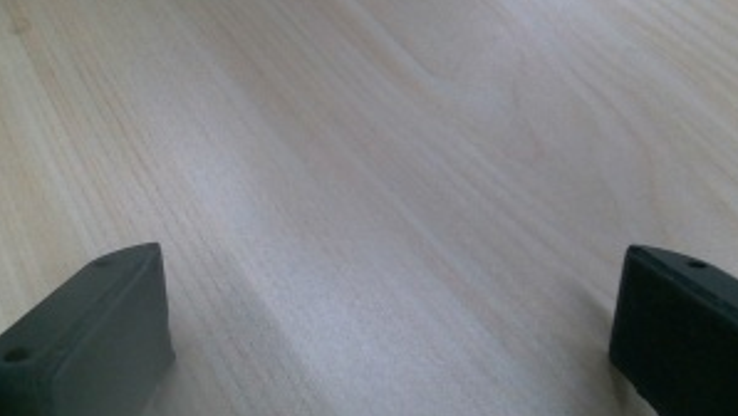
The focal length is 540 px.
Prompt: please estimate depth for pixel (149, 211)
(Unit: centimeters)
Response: 11.5 centimeters or so.

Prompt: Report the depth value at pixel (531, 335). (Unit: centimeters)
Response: It's about 10.4 centimeters away.

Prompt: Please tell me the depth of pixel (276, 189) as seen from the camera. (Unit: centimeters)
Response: Pixel (276, 189) sits about 12.0 centimeters away.

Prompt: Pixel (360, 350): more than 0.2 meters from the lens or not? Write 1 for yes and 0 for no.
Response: 0

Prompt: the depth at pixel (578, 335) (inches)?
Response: 4.1 inches.

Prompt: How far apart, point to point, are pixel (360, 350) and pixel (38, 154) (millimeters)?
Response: 88 millimeters or so.

